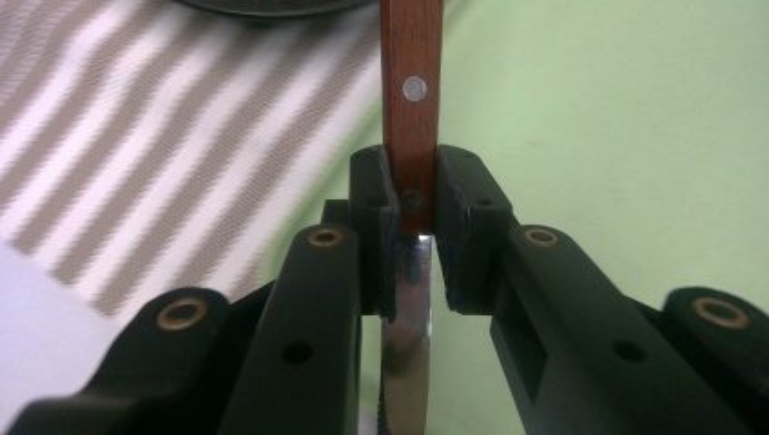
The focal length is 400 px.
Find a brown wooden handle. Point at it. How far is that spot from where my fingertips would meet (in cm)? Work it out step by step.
Where the fingertips would meet: at (402, 200), depth: about 10.8 cm
Brown wooden handle: at (418, 67), depth: about 9.3 cm
Ahead = object depth - fingertip depth = 9.3 - 10.8 = -1.5 cm
Right of the fingertips: about 0.3 cm
Down from the fingertips: about -3.1 cm
Total distance = sqrt(ahead^2 + right^2 + down^2) = sqrt((-1.5)^2 + 0.3^2 + (-3.1)^2) = 3.5 cm
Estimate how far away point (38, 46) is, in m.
0.176
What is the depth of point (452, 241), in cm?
8.9
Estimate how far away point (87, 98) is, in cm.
17.3
